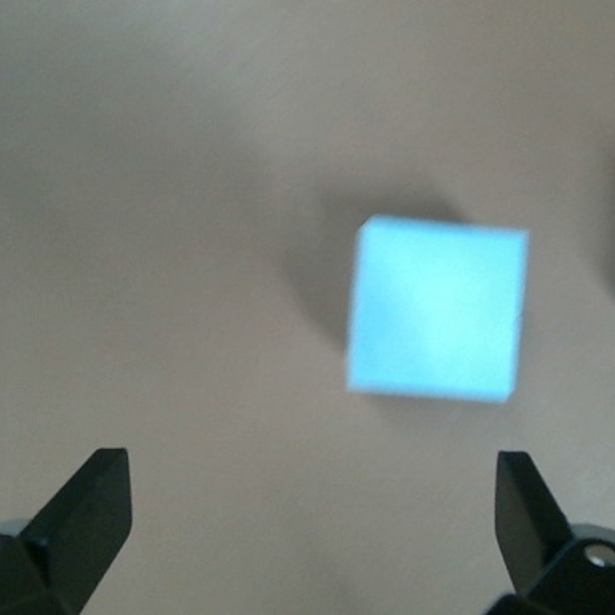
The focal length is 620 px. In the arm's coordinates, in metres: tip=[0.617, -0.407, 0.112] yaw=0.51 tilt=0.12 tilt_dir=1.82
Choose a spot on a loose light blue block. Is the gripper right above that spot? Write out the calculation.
Loose light blue block: pixel (436, 307)
Where the gripper would land: (322, 395)
Error right in the image ≈ 0.044 m
Error up in the image ≈ 0.043 m
Image right, in the arm's axes = (cos(yaw), sin(yaw)) = (cos(0.51), sin(0.51)) = (0.873, 0.488)
Image up, in the arm's axes = (-sin(yaw), cos(yaw)) = (-0.488, 0.873)
Move = error right * image right + error up * image up = 0.044 * (0.873, 0.488) + 0.043 * (-0.488, 0.873) = (0.017, 0.059) m
New position = tip + move = (0.617, -0.407) + (0.017, 0.059) = (0.634, -0.348) m
Distance to move = sqrt(0.017^2 + 0.059^2) = 0.061 m
Lined up (within 0.02 m)? 0.061 >= 0.02, so no
